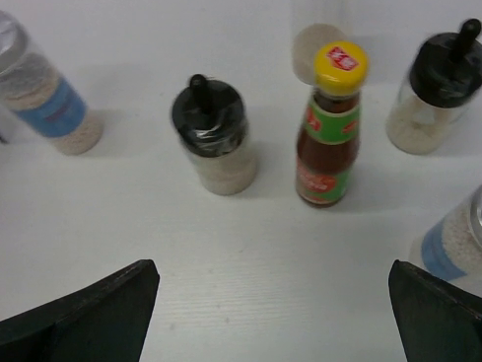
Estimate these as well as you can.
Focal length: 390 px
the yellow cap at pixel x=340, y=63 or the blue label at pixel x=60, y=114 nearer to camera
The yellow cap

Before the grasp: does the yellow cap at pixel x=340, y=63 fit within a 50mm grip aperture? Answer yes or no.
Yes

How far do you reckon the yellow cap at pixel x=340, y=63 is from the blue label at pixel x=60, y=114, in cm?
Roughly 28.2cm

